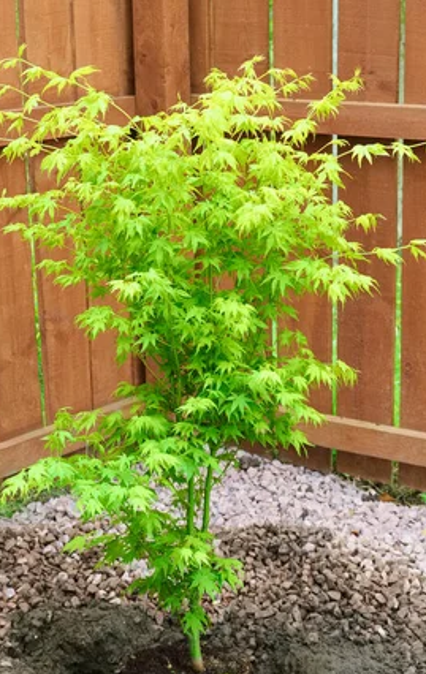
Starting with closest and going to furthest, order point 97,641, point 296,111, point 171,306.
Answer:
point 171,306, point 97,641, point 296,111

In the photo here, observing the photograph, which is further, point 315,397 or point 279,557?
point 315,397

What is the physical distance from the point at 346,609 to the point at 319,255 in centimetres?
138

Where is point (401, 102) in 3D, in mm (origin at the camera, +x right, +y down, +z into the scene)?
(649, -809, 4089)

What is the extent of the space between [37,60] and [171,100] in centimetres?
56

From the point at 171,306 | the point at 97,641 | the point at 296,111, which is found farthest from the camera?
the point at 296,111

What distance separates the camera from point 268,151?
2921mm

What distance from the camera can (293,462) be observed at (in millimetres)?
4740

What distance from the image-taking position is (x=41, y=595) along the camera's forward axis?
364 cm

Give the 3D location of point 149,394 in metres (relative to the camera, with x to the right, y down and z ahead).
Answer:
(-0.17, 0.15, 3.13)

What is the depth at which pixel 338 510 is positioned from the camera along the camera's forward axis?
14.1 feet

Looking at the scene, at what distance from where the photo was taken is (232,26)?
14.7 feet

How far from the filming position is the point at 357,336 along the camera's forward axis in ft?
14.5

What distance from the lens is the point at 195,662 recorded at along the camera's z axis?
327 centimetres

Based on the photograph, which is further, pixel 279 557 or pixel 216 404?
pixel 279 557

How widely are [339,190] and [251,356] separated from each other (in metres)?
1.43

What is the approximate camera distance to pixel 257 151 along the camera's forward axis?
2.96 meters

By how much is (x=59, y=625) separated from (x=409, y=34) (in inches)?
89.6

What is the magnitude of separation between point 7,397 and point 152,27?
1478mm

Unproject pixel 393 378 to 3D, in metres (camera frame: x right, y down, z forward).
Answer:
(0.67, 0.16, 4.38)

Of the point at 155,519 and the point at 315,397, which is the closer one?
the point at 155,519

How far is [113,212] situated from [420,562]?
1.71 metres

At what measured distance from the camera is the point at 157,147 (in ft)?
9.28
